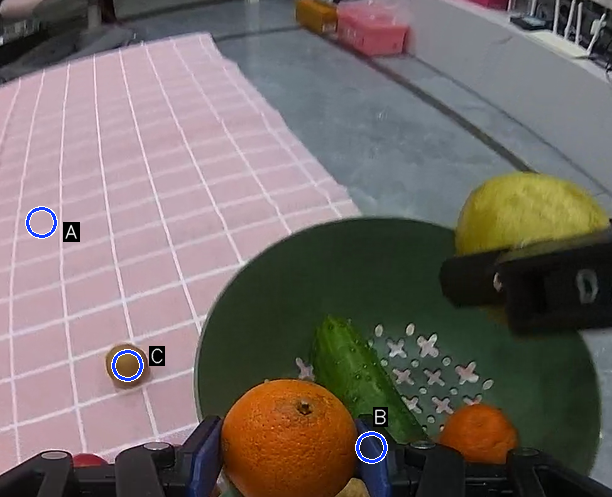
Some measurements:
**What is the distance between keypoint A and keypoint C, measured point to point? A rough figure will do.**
22 cm.

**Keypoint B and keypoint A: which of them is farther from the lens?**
Keypoint A.

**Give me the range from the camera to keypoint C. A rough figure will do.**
27 cm.

